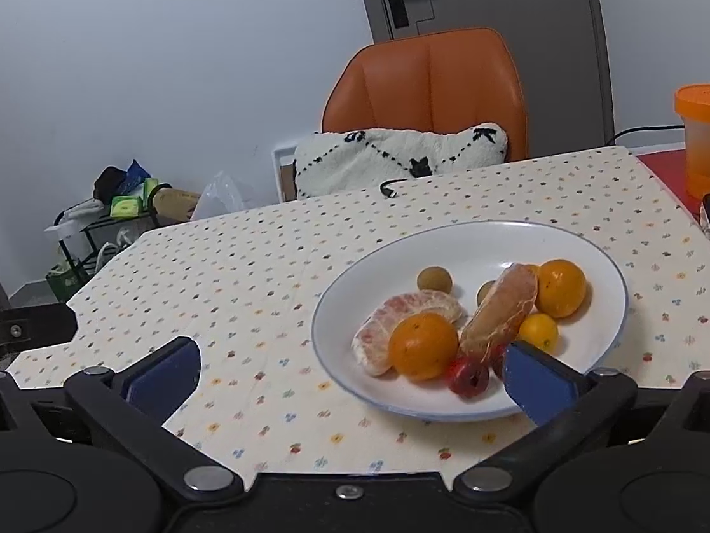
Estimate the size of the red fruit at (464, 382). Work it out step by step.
True span ≈ 2.2 cm
Opposite edges: (457, 395), (477, 361)
Span in pixels = √((477 − 457)² + (395 − 361)²) = 39 px
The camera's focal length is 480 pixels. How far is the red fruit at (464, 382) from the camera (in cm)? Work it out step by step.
Depth = focal length × true span / span in pixels = 480 × 2.2 / 39 = 27.1 cm
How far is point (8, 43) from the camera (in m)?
1.804
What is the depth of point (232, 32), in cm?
172.4
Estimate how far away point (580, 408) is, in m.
0.073
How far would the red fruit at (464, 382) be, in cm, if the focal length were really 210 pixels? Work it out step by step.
Depth = focal length × true span / span in pixels = 210 × 2.2 / 39 = 11.8 cm
